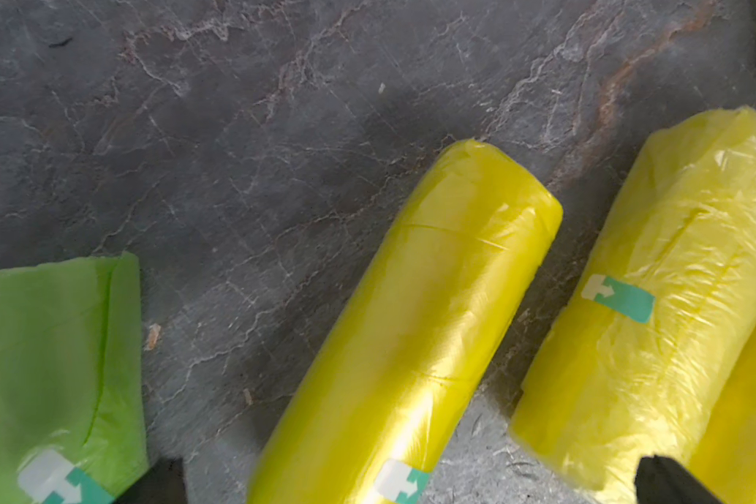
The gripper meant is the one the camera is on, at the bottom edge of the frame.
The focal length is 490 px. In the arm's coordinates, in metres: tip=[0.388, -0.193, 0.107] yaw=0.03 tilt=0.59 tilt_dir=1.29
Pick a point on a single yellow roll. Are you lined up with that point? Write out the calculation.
Single yellow roll: pixel (404, 356)
Going straight down, the gripper lands at: (372, 416)
Error right in the image: about 0.010 m
Error up in the image: about 0.016 m
Image right, in the arm's axes = (cos(yaw), sin(yaw)) = (cos(0.03), sin(0.03)) = (1.000, 0.030)
Image up, in the arm's axes = (-sin(yaw), cos(yaw)) = (-0.030, 1.000)
Move = error right * image right + error up * image up = 0.010 * (1.000, 0.030) + 0.016 * (-0.030, 1.000) = (0.010, 0.016) m
Goal = tip + move = (0.388, -0.193) + (0.010, 0.016) = (0.398, -0.177) m
Length of the move = sqrt(0.010^2 + 0.016^2) = 0.019 m
Lined up (within 0.02 m)? 0.019 < 0.02, so yes
